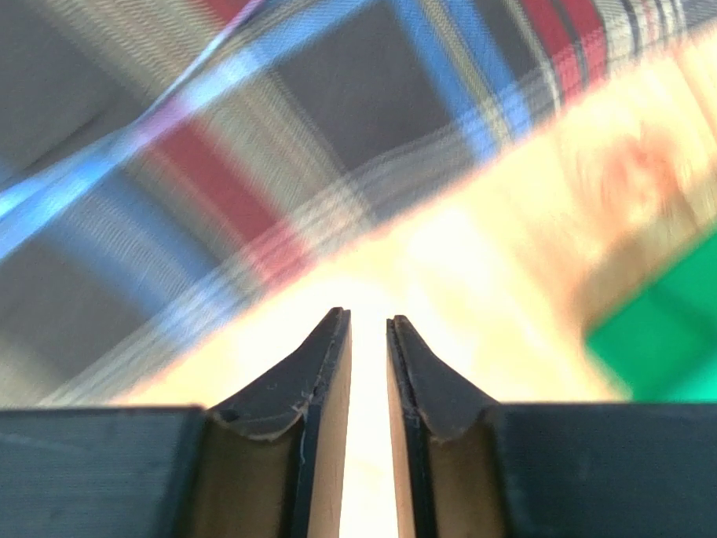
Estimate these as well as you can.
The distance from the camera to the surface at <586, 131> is 18 centimeters.
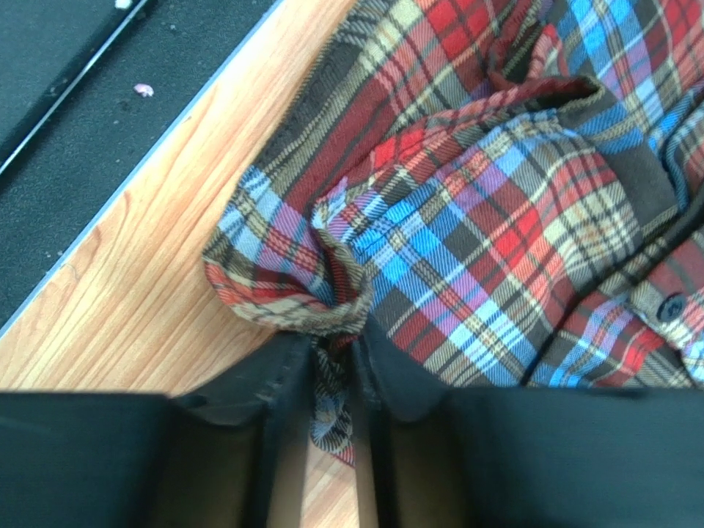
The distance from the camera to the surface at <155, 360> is 13 centimeters.
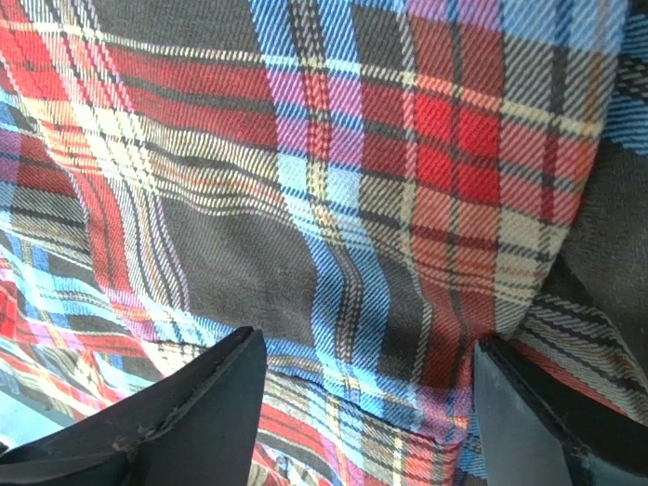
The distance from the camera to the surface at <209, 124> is 13 centimeters.
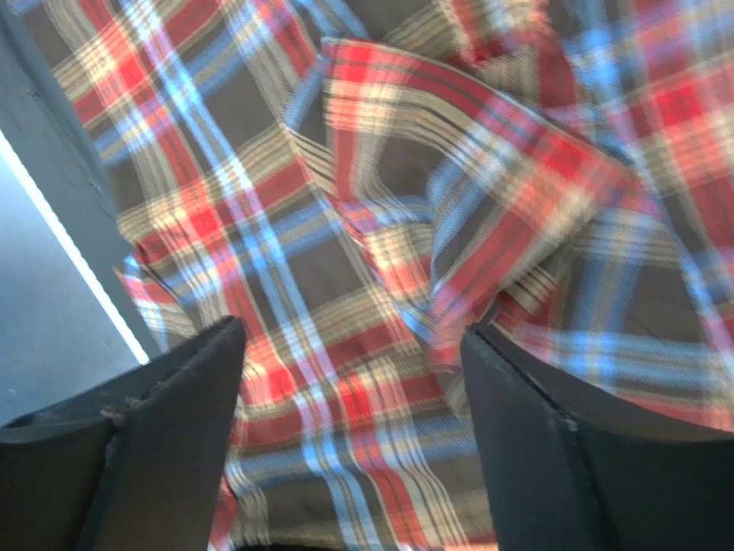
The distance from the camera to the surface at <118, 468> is 7 centimeters.
